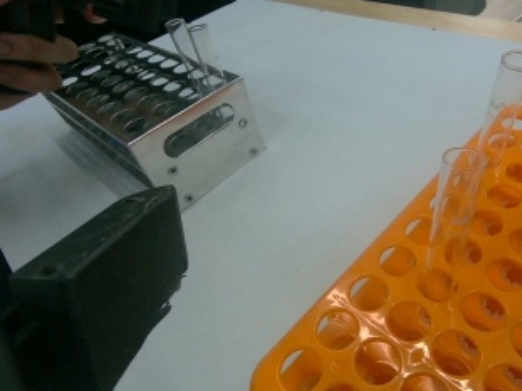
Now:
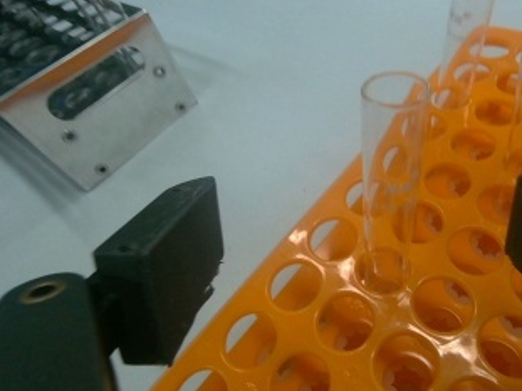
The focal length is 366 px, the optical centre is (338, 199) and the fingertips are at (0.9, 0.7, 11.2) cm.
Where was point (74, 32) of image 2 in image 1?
[185, 92]
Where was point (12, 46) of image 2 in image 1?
[141, 100]
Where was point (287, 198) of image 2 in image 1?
[345, 231]
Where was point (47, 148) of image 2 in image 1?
[156, 179]
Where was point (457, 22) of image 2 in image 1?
[495, 108]
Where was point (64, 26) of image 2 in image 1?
[175, 86]
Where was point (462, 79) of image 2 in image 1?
[496, 146]
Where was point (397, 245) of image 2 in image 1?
[448, 267]
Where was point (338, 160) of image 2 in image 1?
[389, 203]
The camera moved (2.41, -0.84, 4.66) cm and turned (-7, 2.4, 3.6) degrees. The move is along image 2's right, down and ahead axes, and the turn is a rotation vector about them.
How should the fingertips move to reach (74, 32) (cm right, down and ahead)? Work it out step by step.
Match in image 1: (185, 92)
Lens distortion: small
With the camera's turn undone = (185, 92) rotated by (7, -2.4, -3.6) degrees = (151, 50)
Shift in x = 151 - 74 = 77 px
Pixels from centre = 151 - 338 = -187 px
Depth = (focal length * move right - pixels from centre * move ahead) / shift = (366 * 2.41 - (-187) * 4.66) / 77 = (882.06 - (-871.42)) / 77 = 1753.48 / 77 = 22.8 cm
Right of the camera ≈ -16.6 cm
Down from the camera ≈ -10.5 cm
Offset = (right, down, depth) - fingertips = (-16.6, -10.5, 22.8) - (0.9, 0.7, 11.2) = (-17.5, -11.2, 11.6) cm
Between the fingers? no
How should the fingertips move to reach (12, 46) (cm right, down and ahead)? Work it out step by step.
Match in image 1: (141, 100)
Lens distortion: small
With the camera's turn undone = (141, 100) rotated by (7, -2.4, -3.6) degrees = (104, 61)
Shift in x = 104 - 12 = 92 px
Pixels from centre = 104 - 338 = -234 px
Depth = (focal length * move right - pixels from centre * move ahead) / shift = (366 * 2.41 - (-234) * 4.66) / 92 = (882.06 - (-1090.44)) / 92 = 1972.5 / 92 = 21.4 cm
Right of the camera = (x - centre x) * depth / focal length = (12 - 338) * 21.4 / 366 = -19.1 cm
Down from the camera = (y - centre y) * depth / focal length = (46 - 199) * 21.4 / 366 = -8.9 cm
Offset = (right, down, depth) - fingertips = (-19.1, -8.9, 21.4) - (0.9, 0.7, 11.2) = (-20.0, -9.6, 10.2) cm
Between the fingers? no
